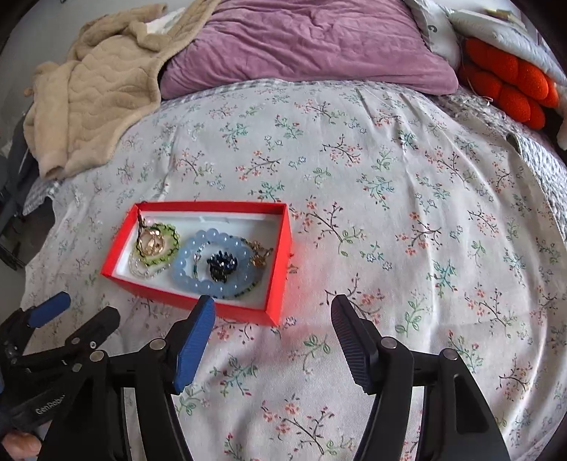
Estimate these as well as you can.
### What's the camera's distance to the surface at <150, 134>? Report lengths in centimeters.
36.5 centimeters

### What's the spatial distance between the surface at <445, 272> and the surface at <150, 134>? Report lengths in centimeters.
52.5 centimeters

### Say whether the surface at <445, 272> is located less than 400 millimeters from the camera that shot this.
yes

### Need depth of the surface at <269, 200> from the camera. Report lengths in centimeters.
25.8 centimeters

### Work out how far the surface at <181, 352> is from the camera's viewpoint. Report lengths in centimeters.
6.6 centimeters

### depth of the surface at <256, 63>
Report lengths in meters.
0.436 meters

